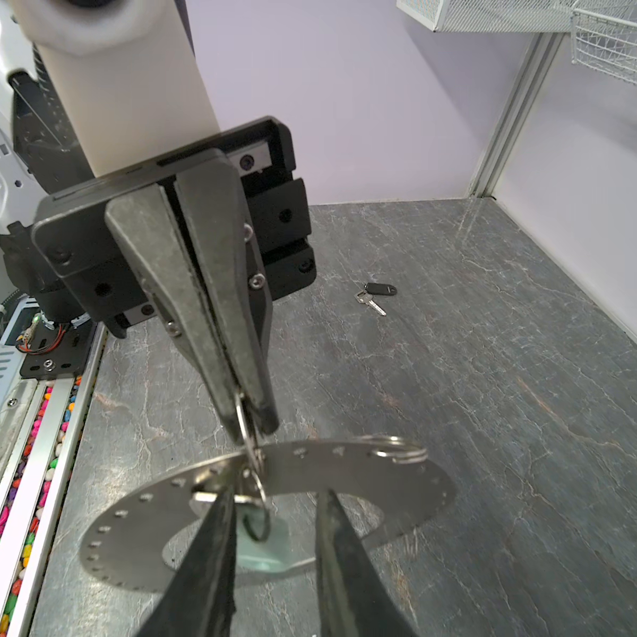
jaw tip to the disc located at [138, 536] distance (millimetres): 55
